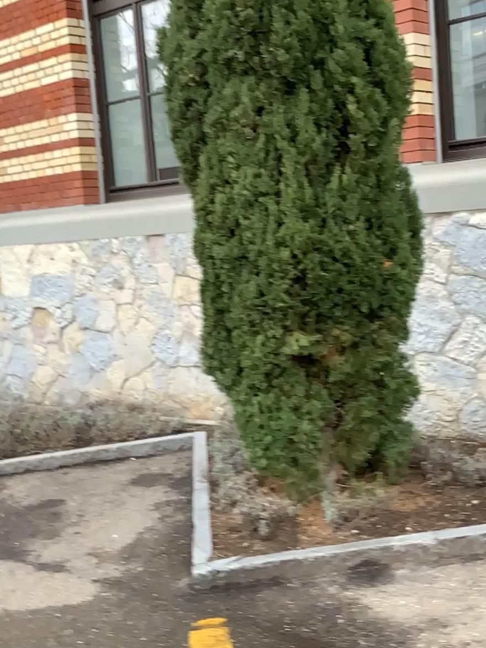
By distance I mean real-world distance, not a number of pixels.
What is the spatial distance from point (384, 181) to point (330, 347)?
769 millimetres

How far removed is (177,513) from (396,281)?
1669 millimetres

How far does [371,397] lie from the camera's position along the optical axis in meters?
4.05

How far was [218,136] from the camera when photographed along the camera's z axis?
377cm

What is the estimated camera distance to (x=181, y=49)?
3.80 meters

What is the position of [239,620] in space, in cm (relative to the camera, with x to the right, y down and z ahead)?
(-1, 109, 333)

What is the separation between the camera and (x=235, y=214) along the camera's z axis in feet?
12.5

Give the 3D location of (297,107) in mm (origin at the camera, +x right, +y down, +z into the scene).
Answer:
(229, -909, 3641)

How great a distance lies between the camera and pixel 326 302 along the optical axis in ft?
12.5

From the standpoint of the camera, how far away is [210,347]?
13.6ft

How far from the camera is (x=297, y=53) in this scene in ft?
11.8

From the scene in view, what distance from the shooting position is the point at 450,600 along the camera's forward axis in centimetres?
331

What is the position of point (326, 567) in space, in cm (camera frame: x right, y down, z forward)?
(34, 99, 371)

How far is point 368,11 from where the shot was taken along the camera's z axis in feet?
12.1

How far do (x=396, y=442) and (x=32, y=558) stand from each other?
1784 millimetres
